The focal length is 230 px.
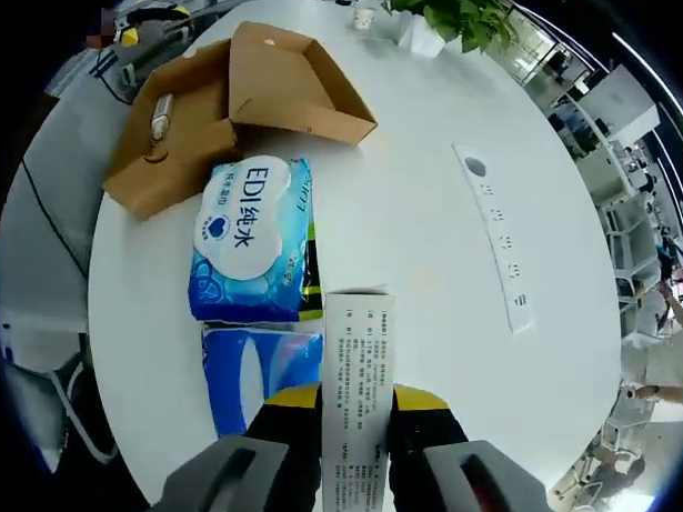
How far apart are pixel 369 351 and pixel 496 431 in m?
0.29

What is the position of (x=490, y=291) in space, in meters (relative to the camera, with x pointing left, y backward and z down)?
(-0.182, -0.245, 0.041)

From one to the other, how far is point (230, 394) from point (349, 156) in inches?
10.84

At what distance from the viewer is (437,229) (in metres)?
0.26

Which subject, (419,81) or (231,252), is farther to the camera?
(419,81)

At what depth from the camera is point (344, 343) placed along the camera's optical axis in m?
0.08

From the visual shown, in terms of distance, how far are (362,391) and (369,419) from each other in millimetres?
12

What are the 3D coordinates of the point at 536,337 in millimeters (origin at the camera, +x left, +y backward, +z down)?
(-282, -237, 111)

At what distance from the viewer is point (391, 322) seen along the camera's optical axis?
83 mm

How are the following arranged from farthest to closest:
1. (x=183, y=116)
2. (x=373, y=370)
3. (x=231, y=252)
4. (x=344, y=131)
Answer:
(x=183, y=116) → (x=344, y=131) → (x=231, y=252) → (x=373, y=370)

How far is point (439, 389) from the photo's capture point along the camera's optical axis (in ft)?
0.67

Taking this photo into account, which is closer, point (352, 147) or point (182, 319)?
point (182, 319)

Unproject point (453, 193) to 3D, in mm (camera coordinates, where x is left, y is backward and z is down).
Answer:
(-147, -280, -86)

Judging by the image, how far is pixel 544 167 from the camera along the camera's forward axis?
368 millimetres

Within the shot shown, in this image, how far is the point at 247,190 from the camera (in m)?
0.17

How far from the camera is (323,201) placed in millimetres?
248

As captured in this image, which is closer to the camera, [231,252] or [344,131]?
[231,252]

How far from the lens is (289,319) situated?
18.1 centimetres

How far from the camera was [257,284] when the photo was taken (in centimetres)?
15.5

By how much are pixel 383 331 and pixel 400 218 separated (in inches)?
7.60

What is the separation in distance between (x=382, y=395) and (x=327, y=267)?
0.16 m

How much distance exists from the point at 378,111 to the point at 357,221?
0.662 ft

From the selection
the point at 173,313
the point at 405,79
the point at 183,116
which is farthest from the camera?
the point at 405,79
